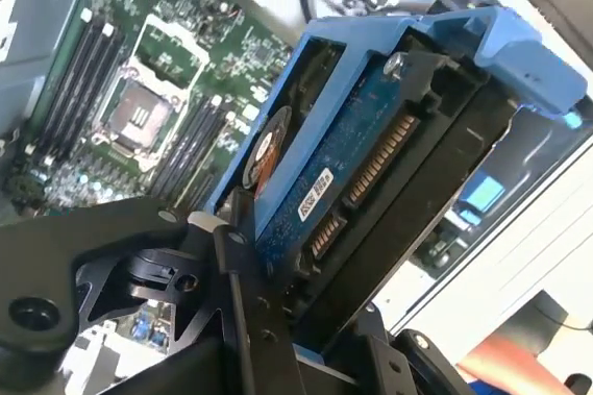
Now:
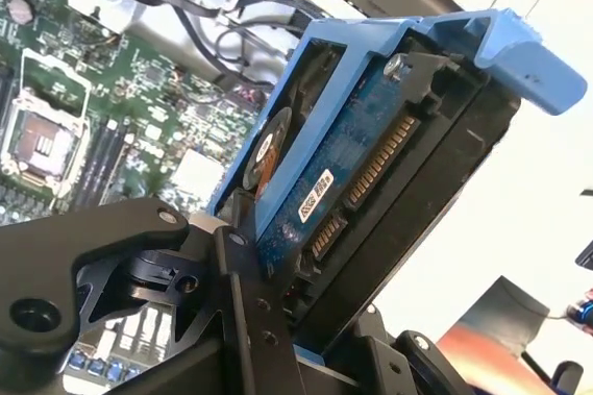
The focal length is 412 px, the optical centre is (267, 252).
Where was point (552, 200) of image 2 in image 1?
out of view
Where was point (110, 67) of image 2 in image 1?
[221, 42]
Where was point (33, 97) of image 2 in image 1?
[141, 65]
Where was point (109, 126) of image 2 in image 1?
[213, 102]
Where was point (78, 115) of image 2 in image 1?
[184, 87]
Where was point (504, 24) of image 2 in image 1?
moved
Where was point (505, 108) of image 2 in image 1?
on the gripper
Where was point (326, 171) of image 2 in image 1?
moved
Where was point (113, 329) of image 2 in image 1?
hidden
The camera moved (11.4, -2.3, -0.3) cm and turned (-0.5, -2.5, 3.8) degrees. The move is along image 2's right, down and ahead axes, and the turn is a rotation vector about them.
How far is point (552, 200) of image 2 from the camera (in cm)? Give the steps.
In image 1: out of view, so can't triangulate
Depth ≈ 54.3 cm
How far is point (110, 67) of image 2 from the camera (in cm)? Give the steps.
In image 1: (221, 42)
Lens distortion: small
Without the rotation = (221, 42) rotated by (0.5, 2.5, -3.8) degrees = (225, 41)
Disparity in x = 225 - 110 = 115 px
Pixels from centre = 225 - 267 = -42 px
Depth = (focal length * move right - pixels from centre * move ahead) / disparity = (412 * 11.4 - (-42) * (-0.3)) / 115 = (4696.8 - 12.6) / 115 = 4684.2 / 115 = 40.7 cm
